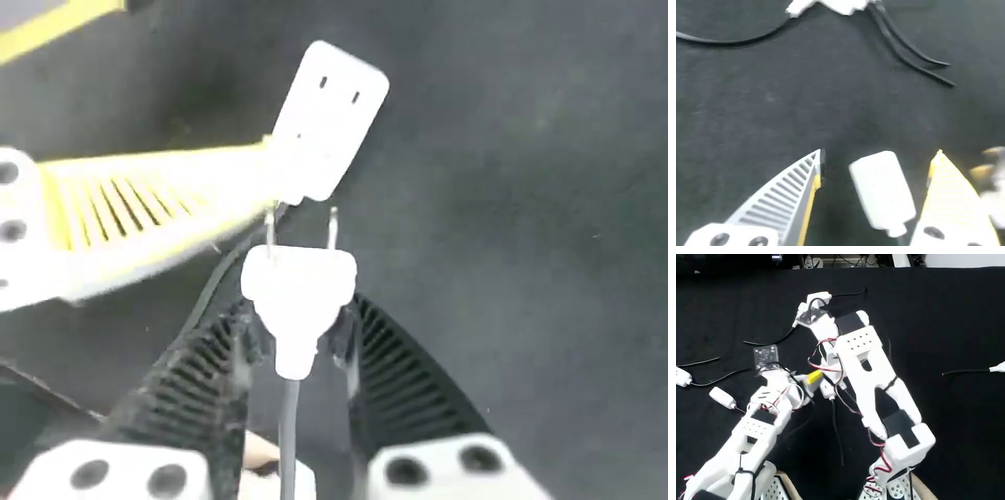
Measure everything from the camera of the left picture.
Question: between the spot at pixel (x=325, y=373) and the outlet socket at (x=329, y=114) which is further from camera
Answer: spot at pixel (x=325, y=373)

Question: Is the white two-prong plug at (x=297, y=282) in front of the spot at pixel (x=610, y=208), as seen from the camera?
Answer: yes

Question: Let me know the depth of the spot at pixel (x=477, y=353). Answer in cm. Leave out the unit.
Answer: 23.4

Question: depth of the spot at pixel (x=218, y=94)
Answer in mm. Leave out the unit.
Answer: 180

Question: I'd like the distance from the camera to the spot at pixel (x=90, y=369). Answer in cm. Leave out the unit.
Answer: 25.4

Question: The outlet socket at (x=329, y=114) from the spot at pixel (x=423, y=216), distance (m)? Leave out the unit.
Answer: 0.064

